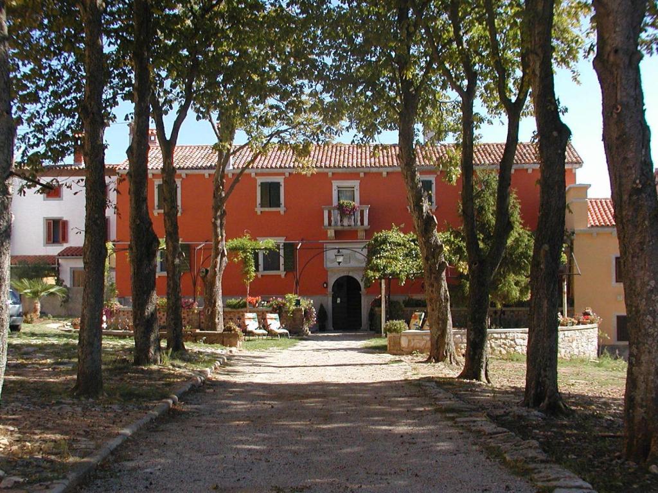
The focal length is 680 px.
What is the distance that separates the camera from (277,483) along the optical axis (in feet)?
17.7

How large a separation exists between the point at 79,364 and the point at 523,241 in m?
20.7

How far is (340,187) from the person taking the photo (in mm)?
34469

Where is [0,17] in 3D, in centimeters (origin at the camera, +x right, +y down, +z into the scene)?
(-294, -206, 612)

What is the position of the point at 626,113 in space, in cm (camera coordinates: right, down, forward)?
(253, -113, 580)

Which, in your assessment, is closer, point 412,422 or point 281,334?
point 412,422

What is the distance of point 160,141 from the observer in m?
14.7

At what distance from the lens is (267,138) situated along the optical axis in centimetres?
1978

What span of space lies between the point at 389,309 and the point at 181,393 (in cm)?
1980

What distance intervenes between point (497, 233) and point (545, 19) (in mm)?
3859

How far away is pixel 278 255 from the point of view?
33906 millimetres

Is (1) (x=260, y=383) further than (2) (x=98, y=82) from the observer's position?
Yes

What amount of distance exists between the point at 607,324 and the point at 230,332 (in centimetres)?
1793

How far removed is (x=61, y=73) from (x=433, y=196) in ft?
76.6

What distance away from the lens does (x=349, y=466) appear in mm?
5977

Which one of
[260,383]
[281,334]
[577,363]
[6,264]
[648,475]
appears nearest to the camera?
[648,475]

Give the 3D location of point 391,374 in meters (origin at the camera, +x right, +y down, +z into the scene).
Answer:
(1.25, 2.59, 13.80)

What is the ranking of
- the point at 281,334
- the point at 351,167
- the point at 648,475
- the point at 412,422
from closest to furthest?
the point at 648,475 < the point at 412,422 < the point at 281,334 < the point at 351,167

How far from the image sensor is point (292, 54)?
14.1 m

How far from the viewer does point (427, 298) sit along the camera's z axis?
15430 mm

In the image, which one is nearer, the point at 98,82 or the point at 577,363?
the point at 98,82

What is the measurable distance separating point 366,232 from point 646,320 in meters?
28.5

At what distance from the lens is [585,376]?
15.7m
